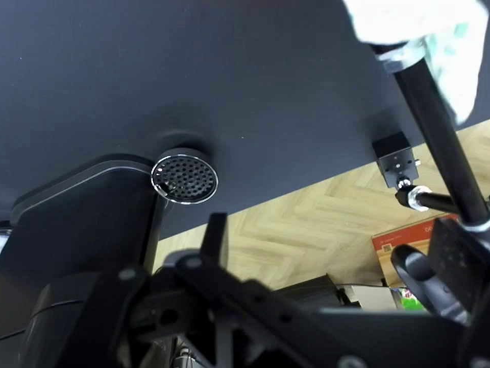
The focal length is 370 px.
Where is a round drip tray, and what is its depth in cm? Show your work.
Position in the image: (185, 176)
Edges: (150, 176), (217, 176)
Span in pixels = 217 - 150 = 67 px
Actual span ≈ 8.9 cm
Depth = focal length × actual span / span in pixels = 370 × 8.9 / 67 = 49.1 cm
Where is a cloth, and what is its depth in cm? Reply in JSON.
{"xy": [435, 36], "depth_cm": 21.5}
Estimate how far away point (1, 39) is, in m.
0.405
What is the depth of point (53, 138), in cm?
49.6
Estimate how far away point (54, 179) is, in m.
0.545
